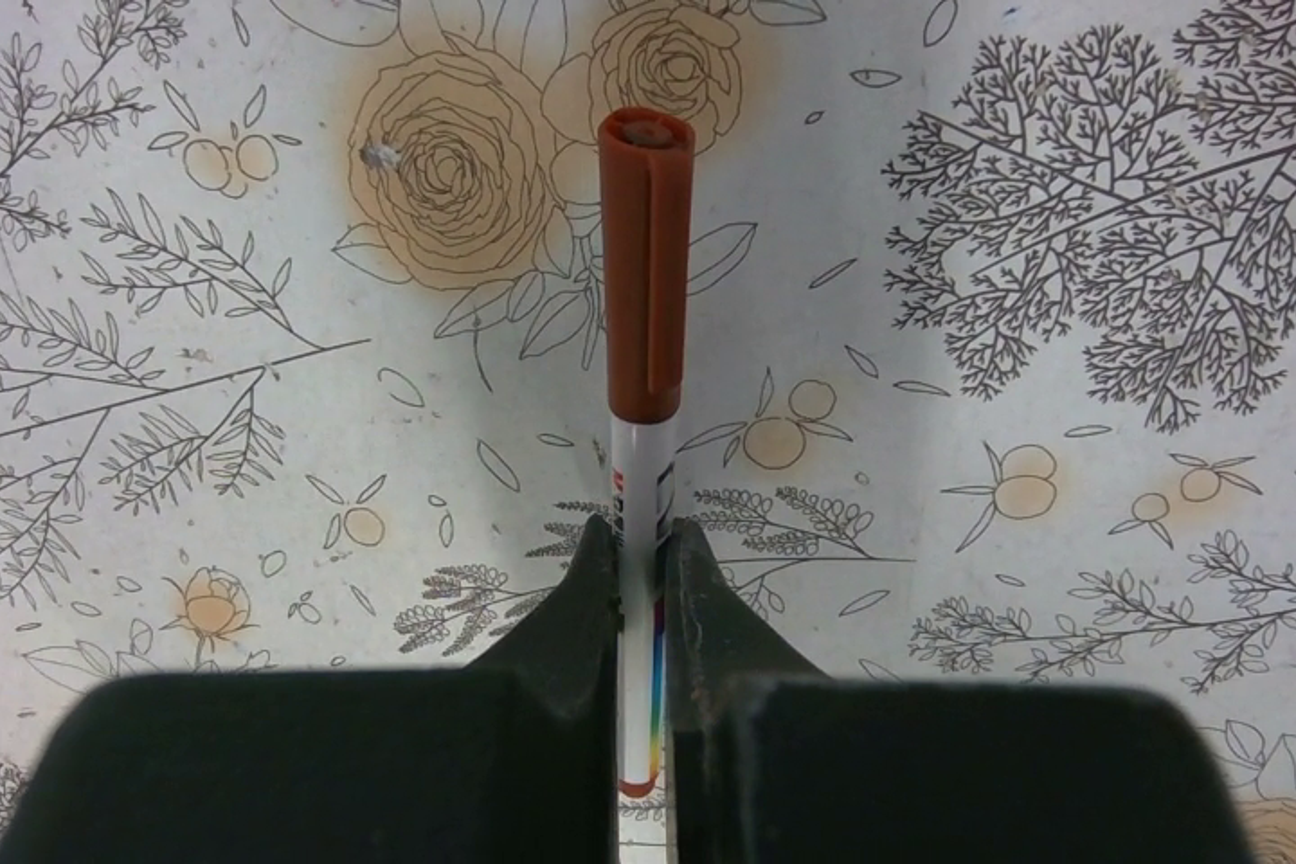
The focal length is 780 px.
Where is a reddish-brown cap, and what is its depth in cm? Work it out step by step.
Position in the image: (645, 139)
Edge pixels: (646, 108), (646, 423)
Size in the image = 423 - 108 = 315 px
Physical size ≈ 4.2 cm
Distance from the camera = focal length * physical size / size in the image = 780 * 4.2 / 315 = 10.4 cm
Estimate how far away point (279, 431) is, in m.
0.163
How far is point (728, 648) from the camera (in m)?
0.085
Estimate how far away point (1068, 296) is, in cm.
13.3
